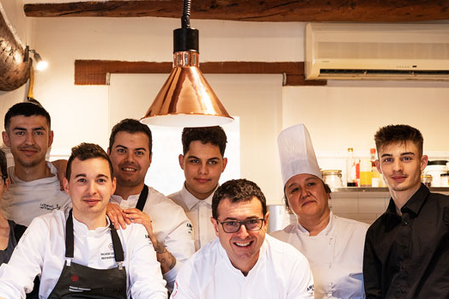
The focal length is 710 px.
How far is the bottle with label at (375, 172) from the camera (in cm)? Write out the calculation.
Edges: (374, 148), (376, 187)
True size ≈ 28.6 cm
Size in pixels = √((376 − 374)² + (187 − 148)²) = 39 px
Depth = focal length × true size / size in pixels = 710 × 28.6 / 39 = 520.7 cm
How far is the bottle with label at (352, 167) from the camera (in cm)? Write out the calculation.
Edges: (352, 148), (351, 187)
True size ≈ 28.9 cm
Size in pixels = √((352 − 351)² + (187 − 148)²) = 39 px
Depth = focal length × true size / size in pixels = 710 × 28.9 / 39 = 526.1 cm
